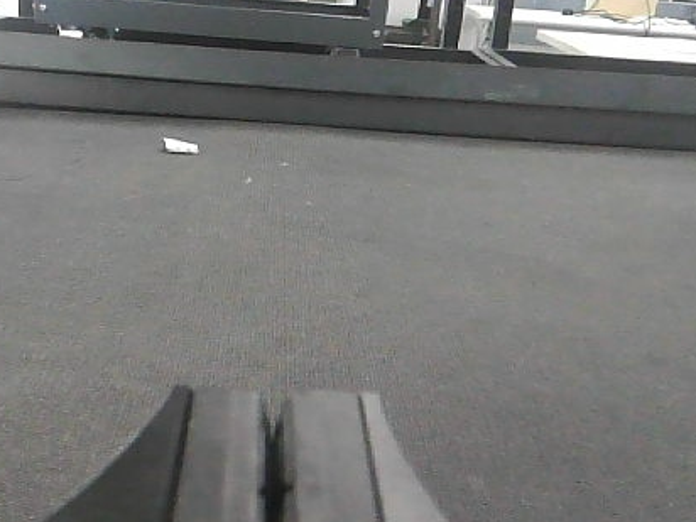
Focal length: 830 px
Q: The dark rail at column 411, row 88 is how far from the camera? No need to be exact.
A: Roughly 93 cm from the viewpoint.
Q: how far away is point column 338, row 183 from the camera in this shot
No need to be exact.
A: The depth is 74 cm.
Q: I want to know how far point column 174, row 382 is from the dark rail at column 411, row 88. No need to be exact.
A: Around 60 cm, point to point.
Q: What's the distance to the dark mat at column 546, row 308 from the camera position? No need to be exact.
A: About 54 cm from the camera.
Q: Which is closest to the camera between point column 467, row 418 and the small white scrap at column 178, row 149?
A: The nearer one is point column 467, row 418.
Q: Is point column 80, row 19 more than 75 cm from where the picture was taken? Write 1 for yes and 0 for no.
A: 1
